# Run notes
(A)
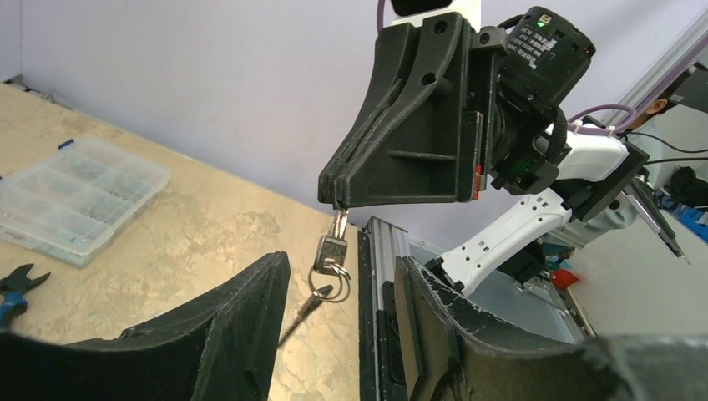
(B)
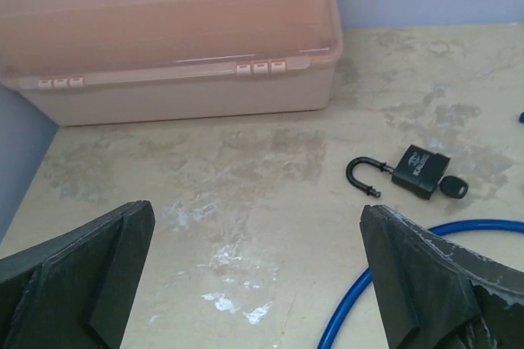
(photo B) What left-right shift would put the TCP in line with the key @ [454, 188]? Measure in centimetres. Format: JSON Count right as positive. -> {"right_cm": 21}
